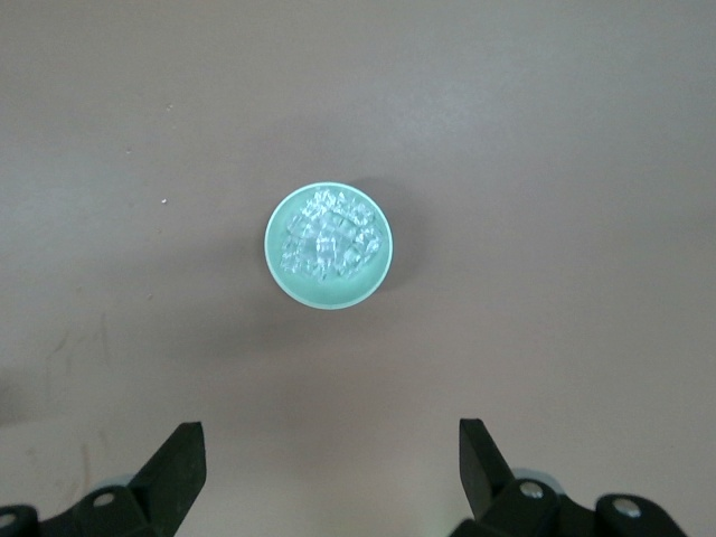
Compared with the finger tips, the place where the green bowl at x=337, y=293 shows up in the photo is higher.
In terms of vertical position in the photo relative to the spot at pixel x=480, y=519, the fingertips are further up.
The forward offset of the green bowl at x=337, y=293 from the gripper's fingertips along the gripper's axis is 323 mm.
